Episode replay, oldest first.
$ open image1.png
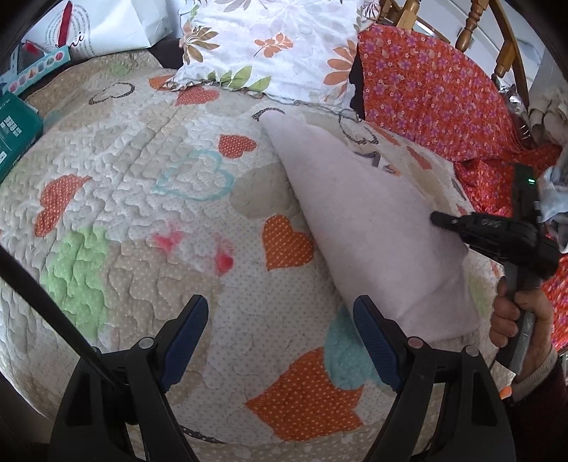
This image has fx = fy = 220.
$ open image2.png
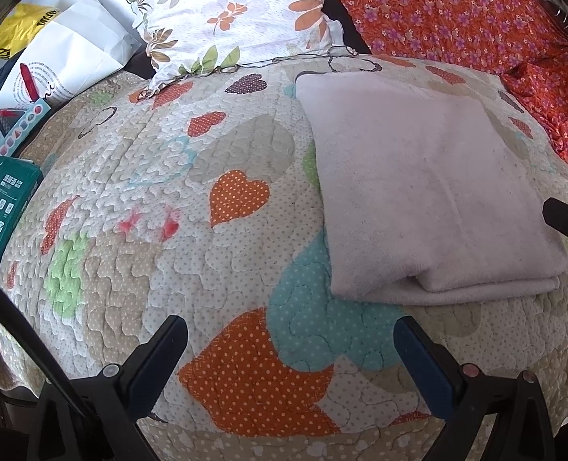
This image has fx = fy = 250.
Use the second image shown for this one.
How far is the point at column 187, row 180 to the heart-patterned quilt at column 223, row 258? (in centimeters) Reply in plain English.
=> The segment joining the point at column 187, row 180 and the heart-patterned quilt at column 223, row 258 has a length of 11.1 centimetres.
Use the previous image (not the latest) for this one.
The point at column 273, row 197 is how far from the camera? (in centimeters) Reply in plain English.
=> The photo places the point at column 273, row 197 at a depth of 24.6 centimetres.
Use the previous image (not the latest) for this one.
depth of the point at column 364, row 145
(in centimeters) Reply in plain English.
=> The camera sees the point at column 364, row 145 at a depth of 39.2 centimetres.
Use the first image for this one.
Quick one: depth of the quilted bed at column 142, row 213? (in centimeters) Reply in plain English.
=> The z-distance from the camera to the quilted bed at column 142, row 213 is 18.3 centimetres.
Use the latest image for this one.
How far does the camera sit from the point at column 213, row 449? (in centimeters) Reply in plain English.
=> The point at column 213, row 449 is at a depth of 10.5 centimetres.
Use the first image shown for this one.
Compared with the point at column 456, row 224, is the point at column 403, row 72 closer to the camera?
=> no
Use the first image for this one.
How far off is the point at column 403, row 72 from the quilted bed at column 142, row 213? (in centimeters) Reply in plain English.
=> The quilted bed at column 142, row 213 and the point at column 403, row 72 sit about 67.5 centimetres from each other.
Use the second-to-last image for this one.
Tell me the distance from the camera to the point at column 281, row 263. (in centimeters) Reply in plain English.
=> Seen from the camera, the point at column 281, row 263 lies at a depth of 19.8 centimetres.
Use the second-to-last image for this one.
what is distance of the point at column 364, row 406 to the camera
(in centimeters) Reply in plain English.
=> By my estimate, the point at column 364, row 406 is 14.0 centimetres from the camera.
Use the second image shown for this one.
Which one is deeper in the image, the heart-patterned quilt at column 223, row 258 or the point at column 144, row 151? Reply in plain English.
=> Out of the point at column 144, row 151 and the heart-patterned quilt at column 223, row 258, the one further from the camera is the point at column 144, row 151.
